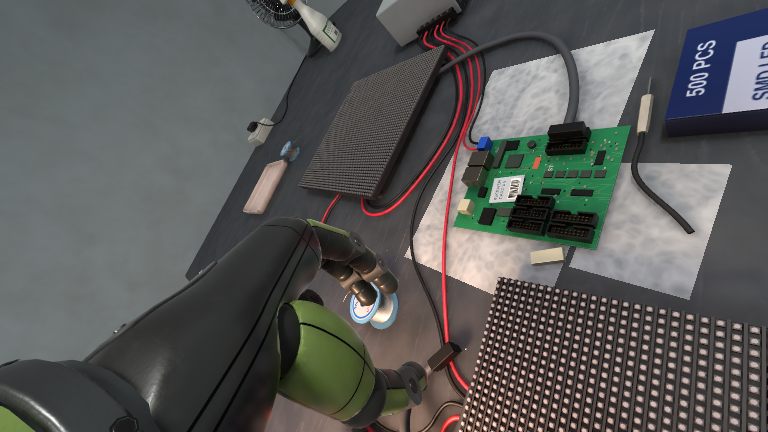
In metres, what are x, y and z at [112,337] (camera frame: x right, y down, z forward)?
(-0.062, 0.028, 0.068)

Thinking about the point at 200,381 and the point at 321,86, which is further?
the point at 321,86

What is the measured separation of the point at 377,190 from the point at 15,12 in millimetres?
3023

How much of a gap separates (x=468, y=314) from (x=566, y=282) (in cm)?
7.7

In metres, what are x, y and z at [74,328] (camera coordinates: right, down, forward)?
(-2.168, 0.788, 2.072)

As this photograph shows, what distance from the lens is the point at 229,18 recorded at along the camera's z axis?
2.656m

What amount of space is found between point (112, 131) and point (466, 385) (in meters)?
2.935

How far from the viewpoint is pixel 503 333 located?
196 mm

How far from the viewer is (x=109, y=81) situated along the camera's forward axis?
2.157 m

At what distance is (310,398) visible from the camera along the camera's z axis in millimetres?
93

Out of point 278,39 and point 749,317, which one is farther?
point 278,39

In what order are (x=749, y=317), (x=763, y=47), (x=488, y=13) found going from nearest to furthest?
(x=749, y=317) < (x=763, y=47) < (x=488, y=13)

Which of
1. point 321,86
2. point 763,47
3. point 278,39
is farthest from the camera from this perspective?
point 278,39

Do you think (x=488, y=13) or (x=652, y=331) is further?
(x=488, y=13)

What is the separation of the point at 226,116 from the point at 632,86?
9.904 ft

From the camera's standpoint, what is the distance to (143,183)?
2.296m

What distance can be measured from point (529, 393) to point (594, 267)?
92mm

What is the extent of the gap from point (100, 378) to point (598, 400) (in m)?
0.200

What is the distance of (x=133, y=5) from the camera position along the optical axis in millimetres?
2233

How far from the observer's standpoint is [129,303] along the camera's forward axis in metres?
2.260

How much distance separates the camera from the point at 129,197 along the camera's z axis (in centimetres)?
224.5

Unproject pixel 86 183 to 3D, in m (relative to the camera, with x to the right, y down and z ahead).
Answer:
(-2.105, -0.230, 2.093)

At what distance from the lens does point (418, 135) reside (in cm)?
41.0
